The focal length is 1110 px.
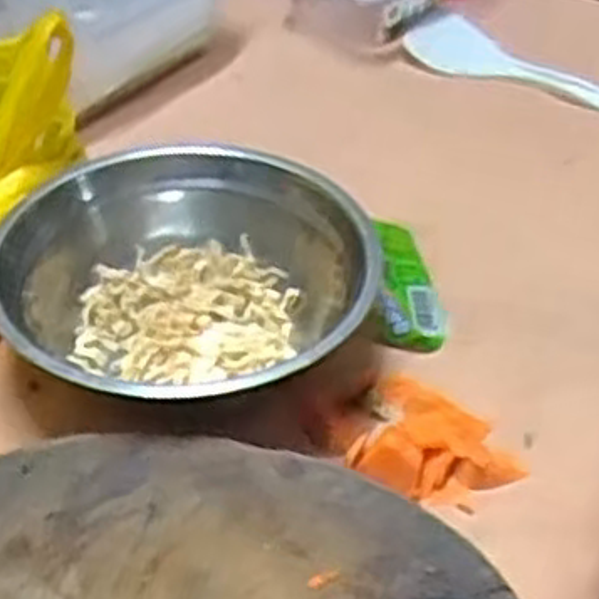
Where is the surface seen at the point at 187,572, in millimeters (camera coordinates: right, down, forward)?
(-50, 120, 480)

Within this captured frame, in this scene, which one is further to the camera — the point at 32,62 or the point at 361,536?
the point at 32,62

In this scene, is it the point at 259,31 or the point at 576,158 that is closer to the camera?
the point at 576,158

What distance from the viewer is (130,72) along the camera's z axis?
2.756 feet

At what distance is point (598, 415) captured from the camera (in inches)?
24.17

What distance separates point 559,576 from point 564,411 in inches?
4.38

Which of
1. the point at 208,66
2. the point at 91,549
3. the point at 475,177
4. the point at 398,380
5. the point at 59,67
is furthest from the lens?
the point at 208,66

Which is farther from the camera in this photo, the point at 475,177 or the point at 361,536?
the point at 475,177

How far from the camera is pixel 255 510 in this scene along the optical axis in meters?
0.505

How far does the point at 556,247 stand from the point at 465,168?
10.7cm

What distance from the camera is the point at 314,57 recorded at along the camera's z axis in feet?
2.949

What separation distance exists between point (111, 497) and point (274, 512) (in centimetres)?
7.7

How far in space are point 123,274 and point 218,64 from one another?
0.266 metres

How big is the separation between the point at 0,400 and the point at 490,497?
0.273 meters

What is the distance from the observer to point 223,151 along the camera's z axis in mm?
677

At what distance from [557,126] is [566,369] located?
262 mm

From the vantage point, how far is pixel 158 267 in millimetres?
681

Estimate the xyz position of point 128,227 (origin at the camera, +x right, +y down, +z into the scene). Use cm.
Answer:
(-10.3, -4.3, 68.1)

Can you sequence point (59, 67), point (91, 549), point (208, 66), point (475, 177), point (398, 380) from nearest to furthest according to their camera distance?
point (91, 549) → point (398, 380) → point (59, 67) → point (475, 177) → point (208, 66)

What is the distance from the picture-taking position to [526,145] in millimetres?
813

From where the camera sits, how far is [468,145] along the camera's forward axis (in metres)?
0.820

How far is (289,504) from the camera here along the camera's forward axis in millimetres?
507

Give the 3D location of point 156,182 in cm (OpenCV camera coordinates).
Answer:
(-8.6, -6.9, 67.9)
